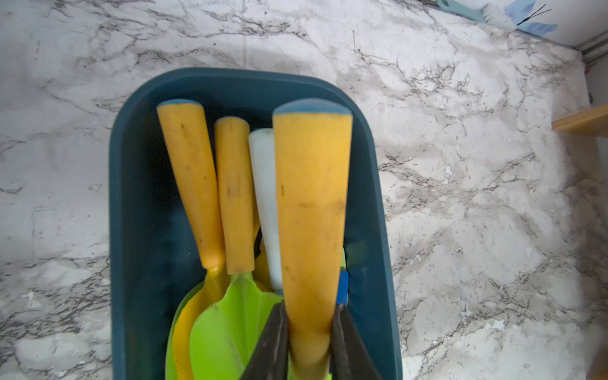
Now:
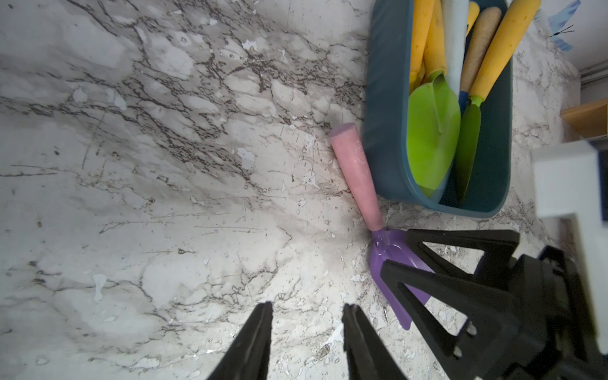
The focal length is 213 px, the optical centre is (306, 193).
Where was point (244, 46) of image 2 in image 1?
out of view
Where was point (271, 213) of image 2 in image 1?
out of view
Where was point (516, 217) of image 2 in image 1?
[495, 311]
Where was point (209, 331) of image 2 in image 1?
out of view
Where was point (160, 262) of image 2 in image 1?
out of view
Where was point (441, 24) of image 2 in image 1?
[235, 191]
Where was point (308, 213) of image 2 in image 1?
out of view
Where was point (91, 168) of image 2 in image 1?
out of view
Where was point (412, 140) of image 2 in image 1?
out of view
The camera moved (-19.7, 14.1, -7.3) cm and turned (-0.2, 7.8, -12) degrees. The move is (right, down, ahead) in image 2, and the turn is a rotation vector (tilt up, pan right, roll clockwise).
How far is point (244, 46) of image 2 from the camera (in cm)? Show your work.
Same point in image 1: out of view, so can't triangulate
Depth by eye ≈ 17.7 cm
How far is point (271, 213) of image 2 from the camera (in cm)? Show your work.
Same point in image 1: out of view, so can't triangulate
Depth by eye ≈ 18.3 cm
